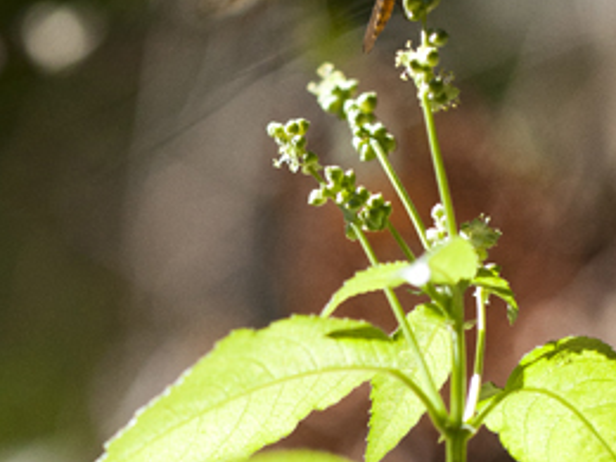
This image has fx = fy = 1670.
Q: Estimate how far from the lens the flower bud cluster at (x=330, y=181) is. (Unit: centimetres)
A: 30.2cm
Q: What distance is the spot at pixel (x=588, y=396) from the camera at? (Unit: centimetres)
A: 29.2cm
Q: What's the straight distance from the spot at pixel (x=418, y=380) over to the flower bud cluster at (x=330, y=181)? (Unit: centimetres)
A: 4.3cm
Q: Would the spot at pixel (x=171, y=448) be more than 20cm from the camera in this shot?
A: yes
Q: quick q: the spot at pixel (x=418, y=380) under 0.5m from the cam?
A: yes
